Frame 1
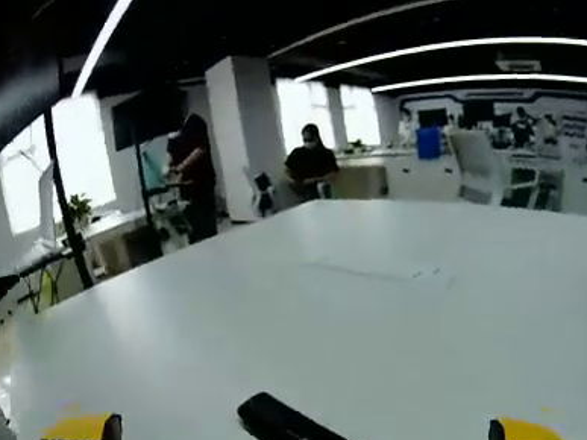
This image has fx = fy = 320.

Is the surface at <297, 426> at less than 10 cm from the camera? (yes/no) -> no
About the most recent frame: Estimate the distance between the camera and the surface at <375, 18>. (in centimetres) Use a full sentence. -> In camera coordinates, the surface at <375, 18> has a depth of 307 cm.
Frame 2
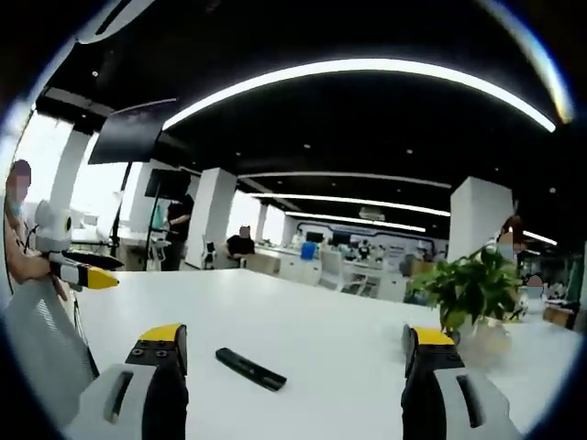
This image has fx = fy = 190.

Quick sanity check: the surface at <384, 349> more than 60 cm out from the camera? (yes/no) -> no
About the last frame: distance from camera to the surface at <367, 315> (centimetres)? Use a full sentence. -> The depth of the surface at <367, 315> is 71 cm.
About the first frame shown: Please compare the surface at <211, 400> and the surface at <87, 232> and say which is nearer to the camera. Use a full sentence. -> When the surface at <211, 400> and the surface at <87, 232> are compared by distance to the camera, the closer is the surface at <211, 400>.
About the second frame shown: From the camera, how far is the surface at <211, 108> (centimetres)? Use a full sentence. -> Along the camera's viewing axis, the surface at <211, 108> is 208 cm out.
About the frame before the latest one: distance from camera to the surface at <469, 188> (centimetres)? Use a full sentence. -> The distance between the camera and the surface at <469, 188> comes out to 187 cm.
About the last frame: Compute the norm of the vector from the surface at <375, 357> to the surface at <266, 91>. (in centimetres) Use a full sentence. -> The vector from the surface at <375, 357> to the surface at <266, 91> has a length of 243 cm.
